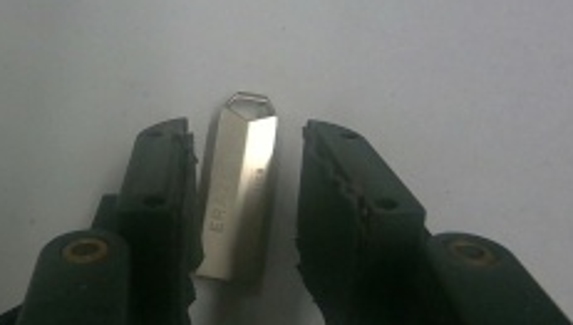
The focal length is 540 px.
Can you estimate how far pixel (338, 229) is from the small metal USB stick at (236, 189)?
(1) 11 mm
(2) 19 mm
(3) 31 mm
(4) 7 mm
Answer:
(3)
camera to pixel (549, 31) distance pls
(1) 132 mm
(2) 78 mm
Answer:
(1)
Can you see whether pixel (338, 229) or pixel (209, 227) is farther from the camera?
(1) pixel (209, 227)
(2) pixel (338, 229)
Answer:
(1)
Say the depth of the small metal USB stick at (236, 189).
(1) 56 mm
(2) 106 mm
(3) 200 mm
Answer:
(2)
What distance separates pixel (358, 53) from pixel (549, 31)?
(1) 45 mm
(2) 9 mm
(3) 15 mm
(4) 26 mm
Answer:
(1)
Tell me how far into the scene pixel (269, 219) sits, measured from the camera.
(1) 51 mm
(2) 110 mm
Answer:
(2)
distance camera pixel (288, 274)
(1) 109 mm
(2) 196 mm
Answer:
(1)
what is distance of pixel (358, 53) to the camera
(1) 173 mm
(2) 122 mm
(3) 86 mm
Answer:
(2)
